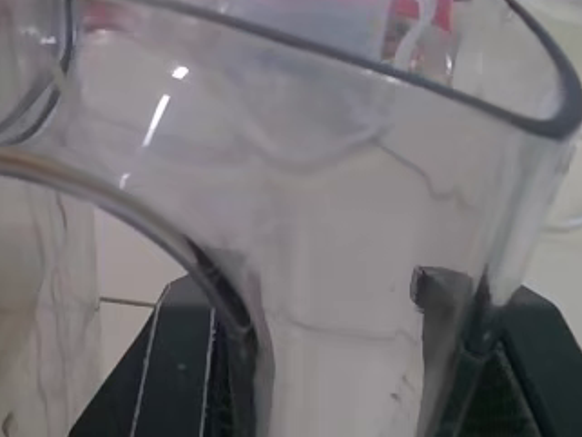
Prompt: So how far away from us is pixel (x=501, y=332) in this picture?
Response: The depth is 7.5 cm.

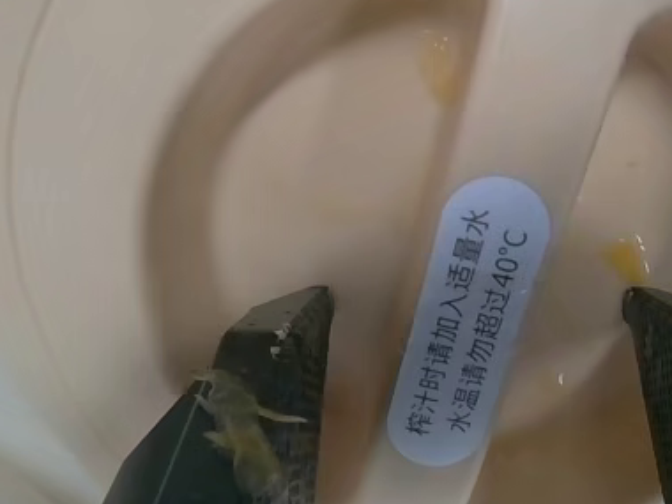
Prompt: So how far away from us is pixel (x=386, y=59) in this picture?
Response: The depth is 9.7 cm.

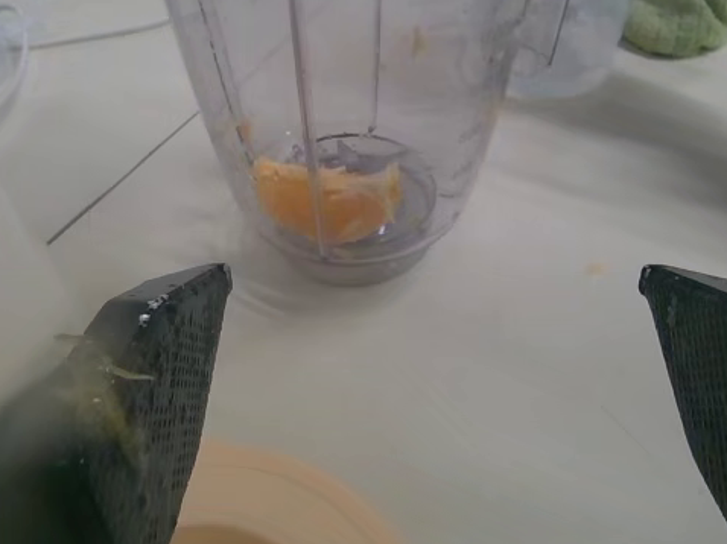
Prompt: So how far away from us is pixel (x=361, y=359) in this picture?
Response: The depth is 22.5 cm.

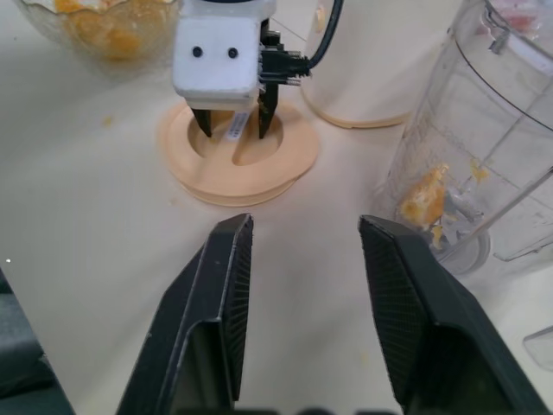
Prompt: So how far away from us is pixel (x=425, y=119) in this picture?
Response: The depth is 17.2 cm.

